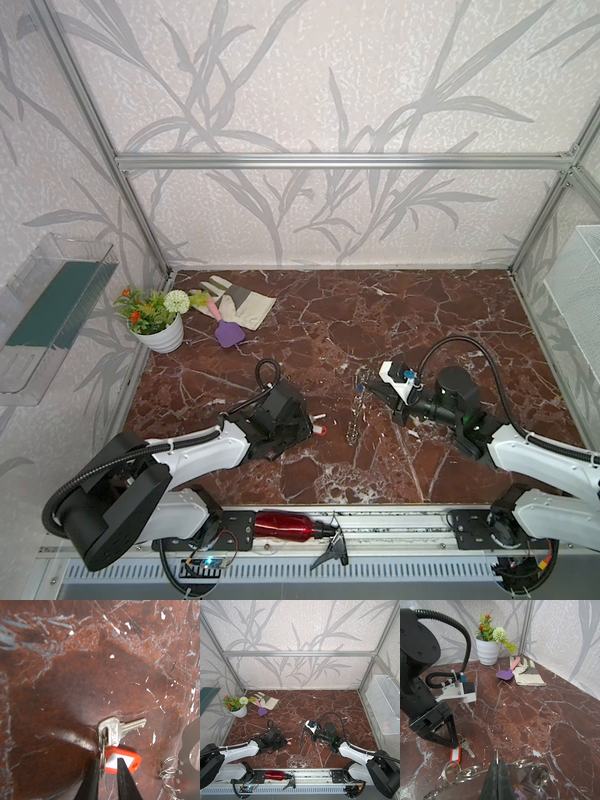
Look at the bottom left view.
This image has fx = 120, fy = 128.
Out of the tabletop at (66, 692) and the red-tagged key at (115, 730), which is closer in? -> the tabletop
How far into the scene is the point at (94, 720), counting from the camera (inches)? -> 3.6 in
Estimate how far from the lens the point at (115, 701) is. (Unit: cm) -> 9.7 cm
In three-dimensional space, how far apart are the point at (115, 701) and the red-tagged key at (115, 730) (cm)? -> 2.3 cm
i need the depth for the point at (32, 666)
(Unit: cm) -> 6.6 cm
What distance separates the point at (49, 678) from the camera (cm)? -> 7.1 cm
